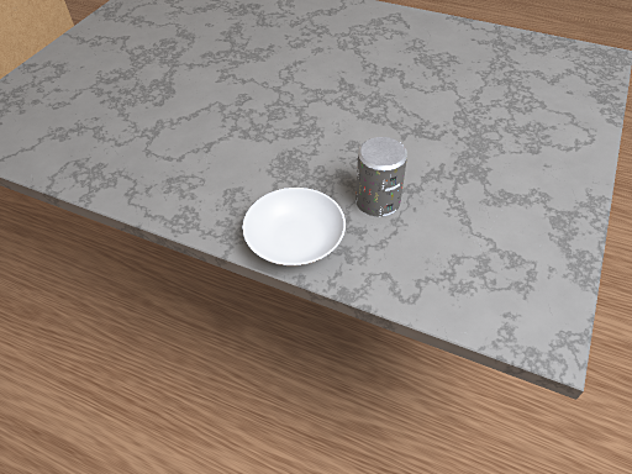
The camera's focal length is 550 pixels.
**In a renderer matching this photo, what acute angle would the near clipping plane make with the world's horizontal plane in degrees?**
40

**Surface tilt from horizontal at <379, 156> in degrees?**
0

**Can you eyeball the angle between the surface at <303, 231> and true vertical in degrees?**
90

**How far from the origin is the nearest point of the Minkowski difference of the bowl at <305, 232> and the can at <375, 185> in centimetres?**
4.0

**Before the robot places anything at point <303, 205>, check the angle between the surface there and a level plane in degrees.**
39

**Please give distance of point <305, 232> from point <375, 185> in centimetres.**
13.2

